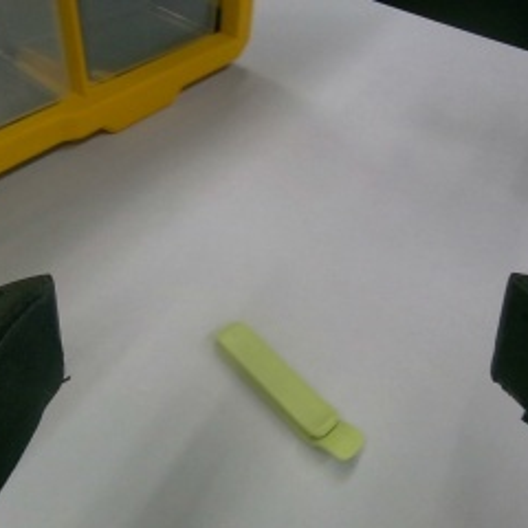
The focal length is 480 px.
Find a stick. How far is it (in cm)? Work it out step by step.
Position in the image: (289, 390)
Edge pixels: (220, 329), (355, 455)
Size in pixels = √((355 - 220)² + (455 - 329)²) = 185 px
Real size ≈ 6.8 cm
Depth = focal length × real size / size in pixels = 480 × 6.8 / 185 = 17.6 cm
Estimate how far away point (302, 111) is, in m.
0.313
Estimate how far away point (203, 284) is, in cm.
21.3
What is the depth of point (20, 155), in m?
0.241
